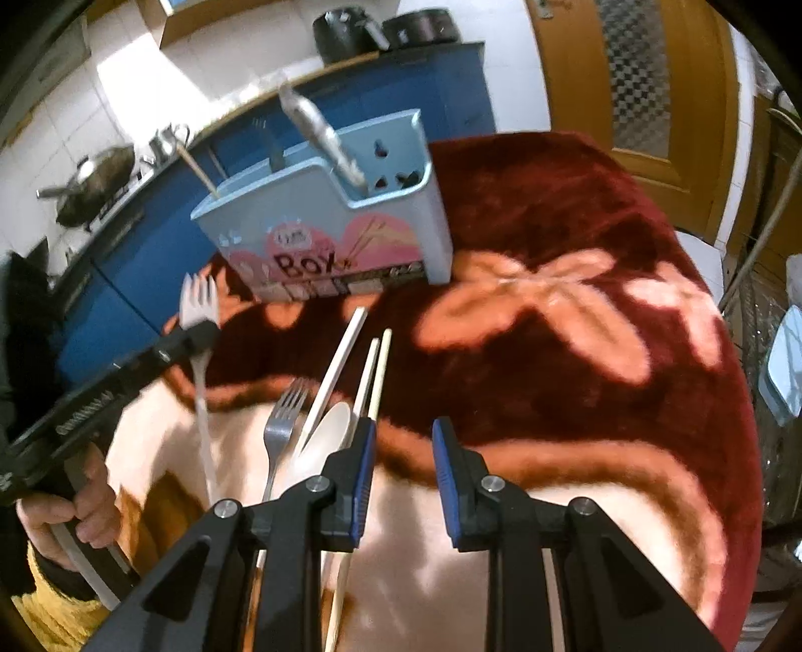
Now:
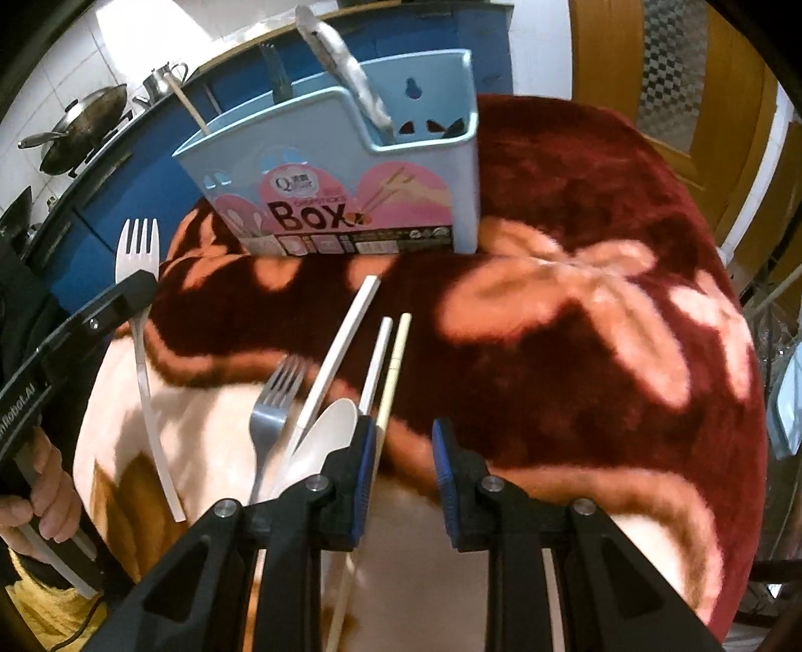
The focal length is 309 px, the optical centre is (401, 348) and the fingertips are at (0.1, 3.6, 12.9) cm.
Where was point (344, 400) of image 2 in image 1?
[340, 406]
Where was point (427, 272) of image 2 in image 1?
[407, 302]
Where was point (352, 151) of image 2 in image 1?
[334, 209]
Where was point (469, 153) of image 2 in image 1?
[427, 199]
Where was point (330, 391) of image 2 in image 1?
[329, 402]
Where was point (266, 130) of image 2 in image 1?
[266, 196]
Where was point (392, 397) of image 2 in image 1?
[378, 400]
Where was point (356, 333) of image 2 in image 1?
[350, 355]
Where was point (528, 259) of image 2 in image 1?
[490, 280]
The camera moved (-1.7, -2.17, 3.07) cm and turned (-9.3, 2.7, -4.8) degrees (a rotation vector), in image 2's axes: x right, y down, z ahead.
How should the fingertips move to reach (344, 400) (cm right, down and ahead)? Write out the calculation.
Same point in image 1: (340, 406)
Lens distortion: small
Corrected for the turn = (340, 406) rotated by (9.3, -2.7, 4.8) degrees = (323, 350)
Disparity in y = 350 − 400 = -50 px
Pixels from centre = 350 − 348 = 2 px
Depth = (focal length × move down − pixels from centre × move ahead) ÷ disparity = (309 × (-2.17) − 2 × 3.07) ÷ (-50) = (-670.53 − 6.14) ÷ (-50) = -676.67 ÷ (-50) = 13.5 cm
Right of the camera ≈ -2.6 cm
Down from the camera ≈ 2.4 cm
From the fingertips = (right, down, depth) − fingertips = (-2.6, 2.4, 13.5) − (0.1, 3.6, 12.9) = (-2.7, -1.2, 0.6) cm
Between the fingers? maybe
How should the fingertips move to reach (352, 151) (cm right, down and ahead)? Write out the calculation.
Same point in image 1: (334, 209)
Lens distortion: large, but it mostly cancels out here
Corrected for the turn = (334, 209) rotated by (9.3, -2.7, 4.8) degrees = (327, 135)
Disparity in x = 327 − 352 = -25 px
Pixels from centre = 327 − 401 = -74 px
Depth = (focal length × move right − pixels from centre × move ahead) ÷ disparity = (309 × (-1.7) − (-74) × 3.07) ÷ (-25) = (-525.3 − (-227.18)) ÷ (-25) = -298.12 ÷ (-25) = 11.9 cm
Right of the camera ≈ -2.3 cm
Down from the camera ≈ -9.0 cm
From the fingertips = (right, down, depth) − fingertips = (-2.3, -9.0, 11.9) − (0.1, 3.6, 12.9) = (-2.4, -12.6, -1.0) cm
Between the fingers? no
